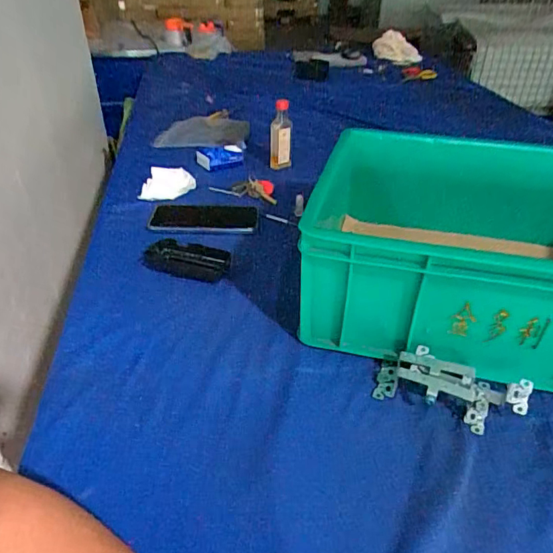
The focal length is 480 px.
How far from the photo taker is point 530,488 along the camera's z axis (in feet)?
1.274

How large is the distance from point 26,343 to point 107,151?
30.96 inches

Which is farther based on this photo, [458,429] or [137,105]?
[137,105]

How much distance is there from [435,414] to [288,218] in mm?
395

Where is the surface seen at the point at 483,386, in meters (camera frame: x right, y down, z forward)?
(0.204, 0.108, 0.470)

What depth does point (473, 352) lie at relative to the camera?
1.563 ft

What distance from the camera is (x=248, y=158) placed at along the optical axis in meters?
0.897

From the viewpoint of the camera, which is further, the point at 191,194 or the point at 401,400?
the point at 191,194

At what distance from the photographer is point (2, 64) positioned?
105.6cm

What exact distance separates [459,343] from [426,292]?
2.82 inches

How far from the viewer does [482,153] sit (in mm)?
611

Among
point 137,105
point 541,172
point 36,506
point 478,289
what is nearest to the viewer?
point 36,506

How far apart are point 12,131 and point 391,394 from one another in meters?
1.128

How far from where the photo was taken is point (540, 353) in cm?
45.4

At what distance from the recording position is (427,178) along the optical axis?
0.634m

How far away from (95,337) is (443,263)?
1.201 feet

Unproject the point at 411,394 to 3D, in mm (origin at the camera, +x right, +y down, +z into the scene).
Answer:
(132, 116, 468)

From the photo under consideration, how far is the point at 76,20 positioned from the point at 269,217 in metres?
1.012

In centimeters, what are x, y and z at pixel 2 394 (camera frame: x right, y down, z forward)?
(-53.3, 23.0, 92.0)

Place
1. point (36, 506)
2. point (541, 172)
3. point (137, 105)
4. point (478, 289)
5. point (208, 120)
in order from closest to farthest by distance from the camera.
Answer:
point (36, 506)
point (478, 289)
point (541, 172)
point (208, 120)
point (137, 105)

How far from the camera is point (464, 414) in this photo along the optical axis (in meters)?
0.446

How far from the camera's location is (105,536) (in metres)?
0.300

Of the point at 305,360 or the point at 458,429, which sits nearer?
the point at 458,429
